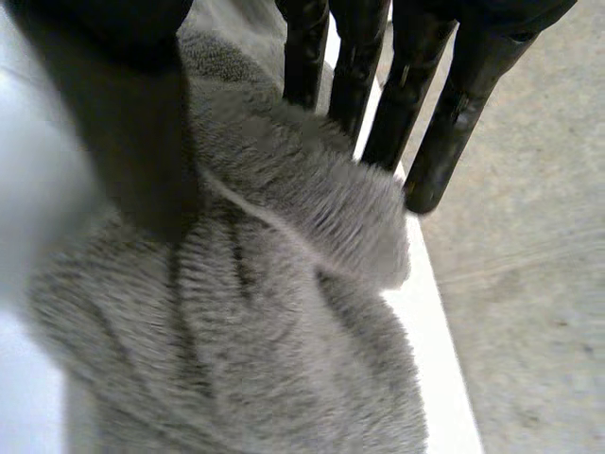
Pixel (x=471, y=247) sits 60.7 centimeters from the camera.
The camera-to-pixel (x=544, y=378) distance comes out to 50.8 centimeters.
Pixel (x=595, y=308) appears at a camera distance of 49.7 centimeters.
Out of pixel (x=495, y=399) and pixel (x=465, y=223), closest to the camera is pixel (x=495, y=399).
